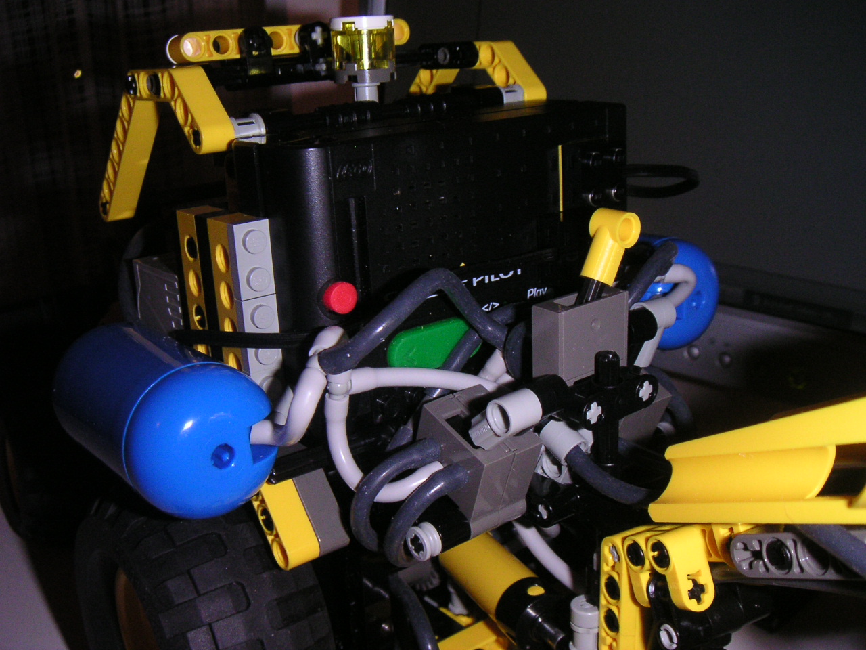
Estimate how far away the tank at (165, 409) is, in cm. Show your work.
Edge pixels: (77, 340), (256, 492)
Physical span: about 5.1 cm
Span in the image = sqrt((256 - 77)^2 + (492 - 340)^2) = 235 px
Focal length: about 950 px
Depth = focal length * physical span / span in the image = 950 * 5.1 / 235 = 20.6 cm
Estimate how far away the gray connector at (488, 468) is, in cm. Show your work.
Edge pixels: (453, 393), (520, 515)
Physical span: about 3.1 cm
Span in the image = sqrt((520 - 453)^2 + (515 - 393)^2) = 139 px
Depth = focal length * physical span / span in the image = 950 * 3.1 / 139 = 21.2 cm
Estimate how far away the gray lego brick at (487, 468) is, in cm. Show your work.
Edge pixels: (452, 393), (520, 515)
Physical span: about 3.1 cm
Span in the image = sqrt((520 - 452)^2 + (515 - 393)^2) = 140 px
Depth = focal length * physical span / span in the image = 950 * 3.1 / 140 = 21.0 cm
